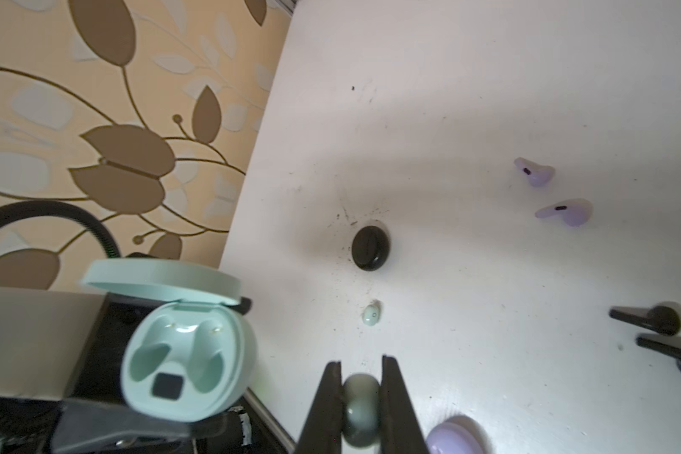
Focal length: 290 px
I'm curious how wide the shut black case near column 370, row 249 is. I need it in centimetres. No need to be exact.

about 5 centimetres

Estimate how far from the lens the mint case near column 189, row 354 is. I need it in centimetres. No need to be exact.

about 12 centimetres

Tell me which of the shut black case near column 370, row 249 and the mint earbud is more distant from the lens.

the shut black case

